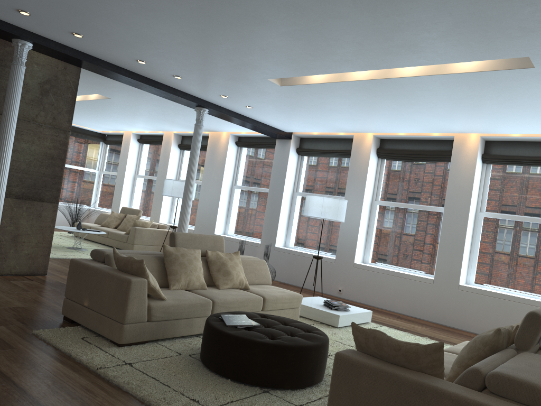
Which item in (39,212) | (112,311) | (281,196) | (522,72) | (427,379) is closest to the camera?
(427,379)

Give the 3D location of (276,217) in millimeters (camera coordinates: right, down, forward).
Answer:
(125, 298, 9620)

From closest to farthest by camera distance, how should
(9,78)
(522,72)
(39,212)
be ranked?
(522,72) → (9,78) → (39,212)

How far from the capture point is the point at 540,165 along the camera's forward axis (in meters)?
6.97

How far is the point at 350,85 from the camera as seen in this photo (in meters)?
5.71

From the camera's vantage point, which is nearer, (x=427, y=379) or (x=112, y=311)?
(x=427, y=379)

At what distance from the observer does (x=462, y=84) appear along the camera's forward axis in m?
5.08

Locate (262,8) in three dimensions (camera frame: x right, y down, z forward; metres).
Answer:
(-0.06, -1.64, 3.96)

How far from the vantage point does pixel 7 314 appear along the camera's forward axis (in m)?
4.36

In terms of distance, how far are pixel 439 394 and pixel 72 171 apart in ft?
44.6

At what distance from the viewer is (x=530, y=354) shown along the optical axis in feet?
9.11

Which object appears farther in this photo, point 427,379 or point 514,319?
point 514,319

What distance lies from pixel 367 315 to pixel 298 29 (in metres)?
3.95

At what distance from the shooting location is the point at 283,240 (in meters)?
9.77

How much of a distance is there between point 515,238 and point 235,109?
4.91 m

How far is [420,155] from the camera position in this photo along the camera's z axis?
318 inches

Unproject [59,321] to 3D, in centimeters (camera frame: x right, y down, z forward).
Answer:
(-197, 111, 438)

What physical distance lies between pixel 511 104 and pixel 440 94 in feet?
2.69

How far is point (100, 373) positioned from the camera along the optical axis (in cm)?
327

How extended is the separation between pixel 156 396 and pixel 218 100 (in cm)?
543

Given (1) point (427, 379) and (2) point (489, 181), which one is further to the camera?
(2) point (489, 181)

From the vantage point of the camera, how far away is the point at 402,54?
4492mm

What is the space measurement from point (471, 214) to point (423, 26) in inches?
170
